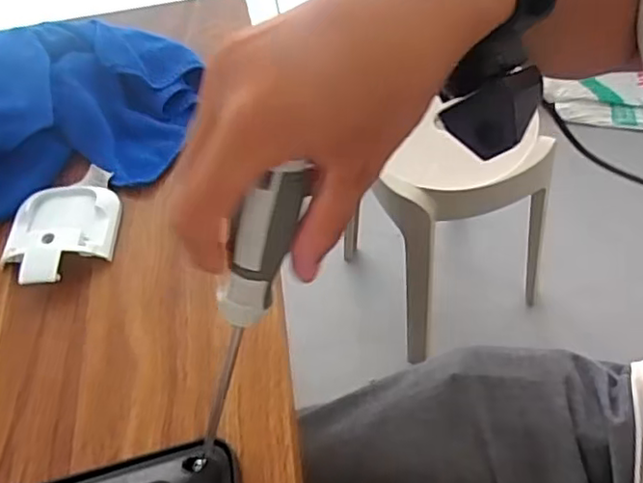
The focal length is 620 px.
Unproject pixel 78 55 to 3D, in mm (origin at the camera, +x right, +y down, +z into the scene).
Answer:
(-193, -150, 498)

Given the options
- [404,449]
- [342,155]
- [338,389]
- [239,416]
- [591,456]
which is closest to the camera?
[342,155]

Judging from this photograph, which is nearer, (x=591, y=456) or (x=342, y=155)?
(x=342, y=155)

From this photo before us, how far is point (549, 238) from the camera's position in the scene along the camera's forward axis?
1141mm

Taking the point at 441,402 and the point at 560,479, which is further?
the point at 441,402

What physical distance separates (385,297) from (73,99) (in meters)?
0.739

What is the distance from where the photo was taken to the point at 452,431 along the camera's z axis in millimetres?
501

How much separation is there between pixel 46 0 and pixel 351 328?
133.9cm

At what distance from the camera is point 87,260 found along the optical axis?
1.408 feet

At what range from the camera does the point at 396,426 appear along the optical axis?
0.519 m

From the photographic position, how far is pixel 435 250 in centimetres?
112.0

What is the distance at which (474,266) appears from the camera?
1.144 metres

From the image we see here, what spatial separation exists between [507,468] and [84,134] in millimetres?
410

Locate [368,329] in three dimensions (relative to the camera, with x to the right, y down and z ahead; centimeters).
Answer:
(8.9, 15.7, 113.5)

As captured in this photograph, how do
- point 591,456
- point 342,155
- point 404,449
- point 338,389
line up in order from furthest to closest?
1. point 338,389
2. point 404,449
3. point 591,456
4. point 342,155

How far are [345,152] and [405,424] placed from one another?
35.3 centimetres

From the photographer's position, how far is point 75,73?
491 mm

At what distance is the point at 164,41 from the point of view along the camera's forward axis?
537mm

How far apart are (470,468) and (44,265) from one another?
34.3 centimetres

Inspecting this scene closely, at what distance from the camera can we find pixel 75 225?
43.8 centimetres

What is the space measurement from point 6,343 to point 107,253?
0.263 feet

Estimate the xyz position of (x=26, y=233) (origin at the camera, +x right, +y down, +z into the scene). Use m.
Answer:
(-0.199, -0.007, 0.437)

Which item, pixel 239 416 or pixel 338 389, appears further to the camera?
pixel 338 389
